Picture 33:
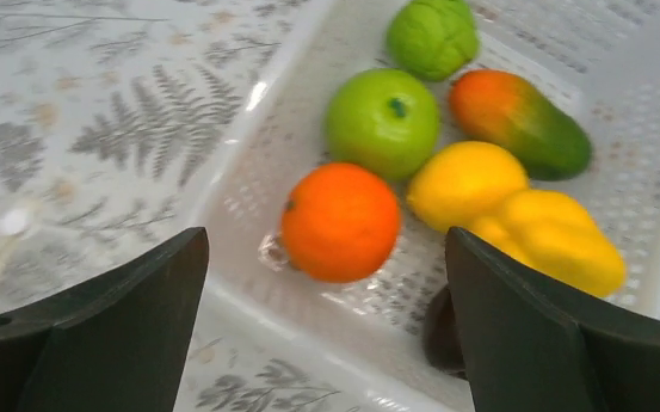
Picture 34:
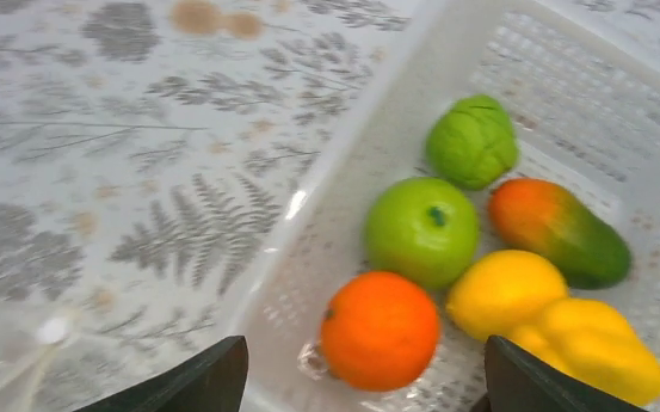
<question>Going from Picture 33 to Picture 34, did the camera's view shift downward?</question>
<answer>no</answer>
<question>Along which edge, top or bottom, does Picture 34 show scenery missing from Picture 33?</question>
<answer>top</answer>
